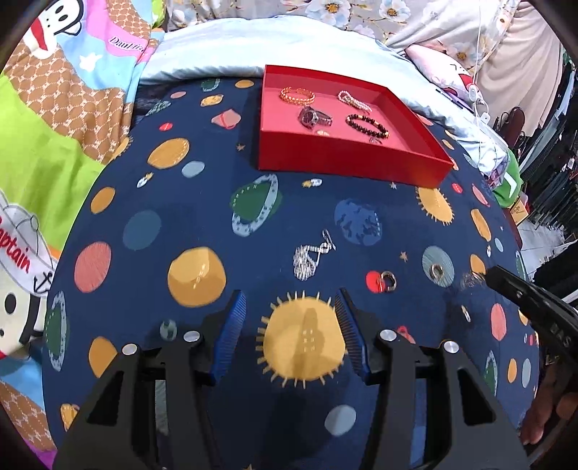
[request] Estimate how far from the lens the spot at [122, 114] is.
[reply] 25.6 centimetres.
[request] Estimate how far from the lens the spot at [443, 234] is.
[reply] 21.9 centimetres.
[request] Estimate how far from the lens the spot at [121, 223] is.
[reply] 16.5 centimetres.
